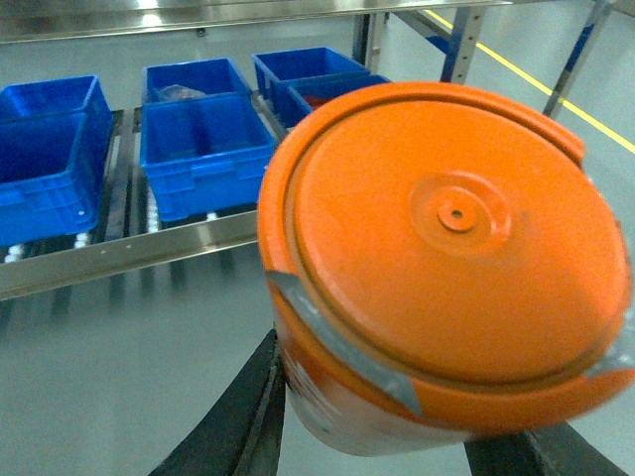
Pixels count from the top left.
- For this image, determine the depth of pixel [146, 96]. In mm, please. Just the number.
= 1278
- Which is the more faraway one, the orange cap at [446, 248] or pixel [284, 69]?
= pixel [284, 69]
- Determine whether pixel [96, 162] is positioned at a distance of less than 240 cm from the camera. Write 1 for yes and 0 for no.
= 1
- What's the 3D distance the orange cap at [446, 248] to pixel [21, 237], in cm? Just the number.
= 114.7
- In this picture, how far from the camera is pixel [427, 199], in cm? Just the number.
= 6.6
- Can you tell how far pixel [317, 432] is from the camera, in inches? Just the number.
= 4.2
